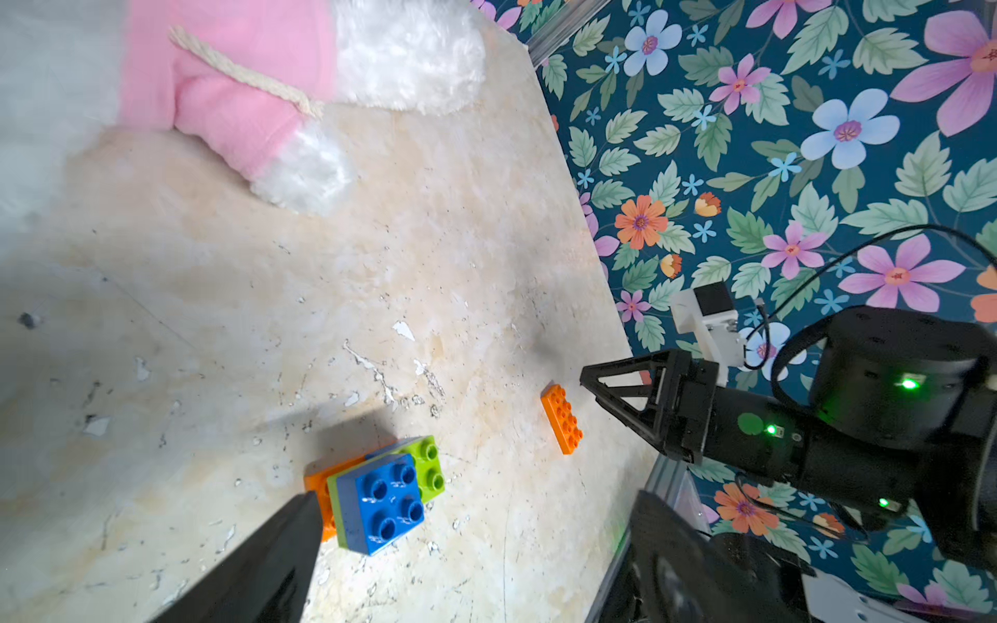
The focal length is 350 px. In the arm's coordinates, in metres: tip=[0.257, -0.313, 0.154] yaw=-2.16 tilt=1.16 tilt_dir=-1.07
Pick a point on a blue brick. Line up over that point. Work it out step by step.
Blue brick: pixel (379, 489)
Where the gripper would land: (286, 510)
Offset right in the picture ≈ 0.017 m
Offset up in the picture ≈ 0.008 m
Picture right, in the arm's axes = (cos(yaw), sin(yaw)) = (cos(-2.16), sin(-2.16)) = (-0.556, -0.831)
Picture up, in the arm's axes = (-sin(yaw), cos(yaw)) = (0.831, -0.556)
Move = offset right * picture right + offset up * picture up = 0.017 * (-0.556, -0.831) + 0.008 * (0.831, -0.556) = (-0.003, -0.019) m
New position = tip + move = (0.257, -0.313) + (-0.003, -0.019) = (0.254, -0.332) m
Length of the move = sqrt((-0.003)^2 + (-0.019)^2) = 0.019 m
Already lined up (within 0.02 m)? 0.019 < 0.02, so yes
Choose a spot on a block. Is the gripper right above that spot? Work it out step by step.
Block: pixel (569, 435)
Where the gripper would land: (286, 510)
Offset right in the picture ≈ 0.278 m
Offset up in the picture ≈ 0.066 m
Picture right, in the arm's axes = (cos(yaw), sin(yaw)) = (cos(-2.16), sin(-2.16)) = (-0.556, -0.831)
Picture up, in the arm's axes = (-sin(yaw), cos(yaw)) = (0.831, -0.556)
Move = offset right * picture right + offset up * picture up = 0.278 * (-0.556, -0.831) + 0.066 * (0.831, -0.556) = (-0.100, -0.268) m
New position = tip + move = (0.257, -0.313) + (-0.100, -0.268) = (0.157, -0.581) m
Length of the move = sqrt((-0.100)^2 + (-0.268)^2) = 0.286 m
Lined up (within 0.02 m)? 0.286 >= 0.02, so no
